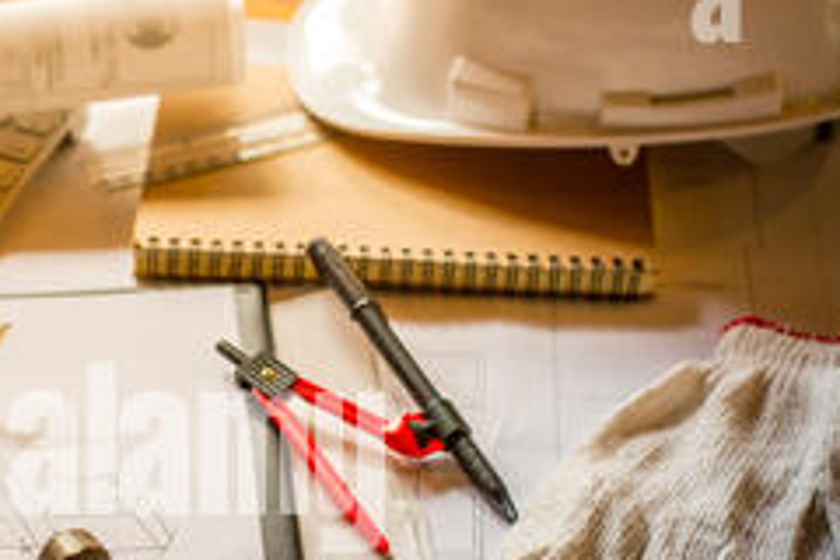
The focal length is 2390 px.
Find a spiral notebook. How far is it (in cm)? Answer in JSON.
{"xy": [393, 211], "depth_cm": 102.9}
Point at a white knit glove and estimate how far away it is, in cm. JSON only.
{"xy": [722, 509], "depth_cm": 89.9}
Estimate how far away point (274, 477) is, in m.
0.93
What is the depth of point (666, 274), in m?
1.02
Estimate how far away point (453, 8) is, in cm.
100.5
